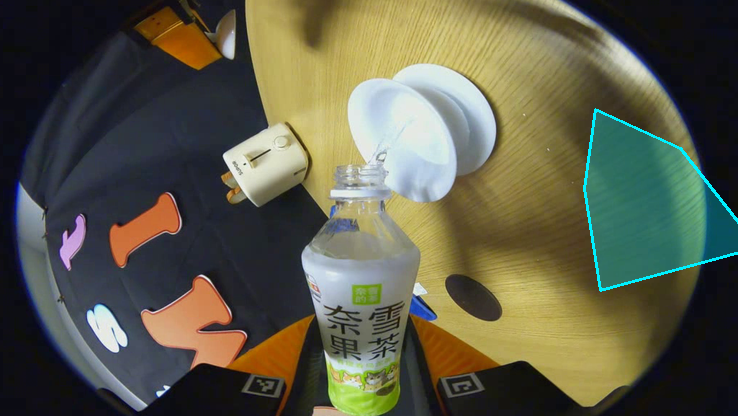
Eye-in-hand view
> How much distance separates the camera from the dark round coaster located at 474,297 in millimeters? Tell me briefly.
Roughly 282mm from the viewpoint.
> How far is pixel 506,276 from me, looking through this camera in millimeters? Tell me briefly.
211mm from the camera.
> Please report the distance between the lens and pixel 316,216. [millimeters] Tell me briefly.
I'd say 646mm.
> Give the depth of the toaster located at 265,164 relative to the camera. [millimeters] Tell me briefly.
Roughly 423mm.
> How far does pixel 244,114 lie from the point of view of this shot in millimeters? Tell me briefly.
The camera is 592mm from pixel 244,114.
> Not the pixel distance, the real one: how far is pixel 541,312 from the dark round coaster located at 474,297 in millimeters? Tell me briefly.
About 112mm.
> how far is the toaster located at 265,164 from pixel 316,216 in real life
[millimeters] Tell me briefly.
Roughly 264mm.
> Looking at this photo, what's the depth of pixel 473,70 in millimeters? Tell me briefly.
Looks like 111mm.
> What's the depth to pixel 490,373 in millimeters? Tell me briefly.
Somewhere near 58mm.
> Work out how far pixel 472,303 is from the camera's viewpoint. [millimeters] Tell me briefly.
Close to 296mm.
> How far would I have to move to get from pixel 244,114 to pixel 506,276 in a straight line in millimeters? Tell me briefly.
780mm or so.
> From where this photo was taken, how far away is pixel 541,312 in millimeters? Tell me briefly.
The depth is 183mm.
